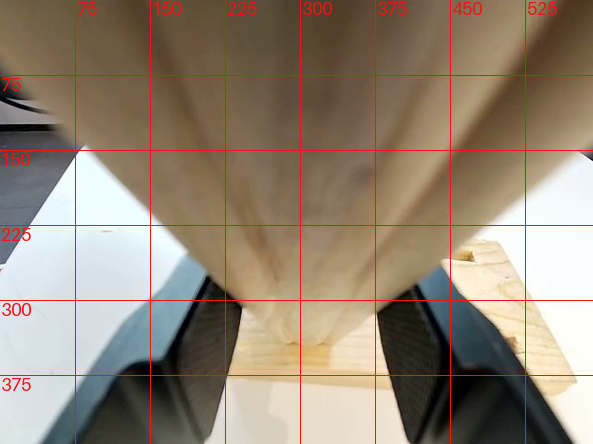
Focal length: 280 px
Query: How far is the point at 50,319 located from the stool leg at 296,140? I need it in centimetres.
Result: 25.3 cm.
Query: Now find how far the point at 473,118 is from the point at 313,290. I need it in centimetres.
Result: 4.9 cm.
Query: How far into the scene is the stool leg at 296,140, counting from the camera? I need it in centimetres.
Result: 4.3 cm.
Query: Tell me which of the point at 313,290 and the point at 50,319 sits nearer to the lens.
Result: The point at 313,290.
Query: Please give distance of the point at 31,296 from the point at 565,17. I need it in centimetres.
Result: 30.8 cm.
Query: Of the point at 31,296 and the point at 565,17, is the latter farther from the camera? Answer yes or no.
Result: No.
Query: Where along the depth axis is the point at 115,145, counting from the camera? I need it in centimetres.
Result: 4.4 cm.
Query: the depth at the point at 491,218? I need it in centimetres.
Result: 5.3 cm.
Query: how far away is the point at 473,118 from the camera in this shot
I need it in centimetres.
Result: 4.0 cm.
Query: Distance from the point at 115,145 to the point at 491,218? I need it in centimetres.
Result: 6.6 cm.
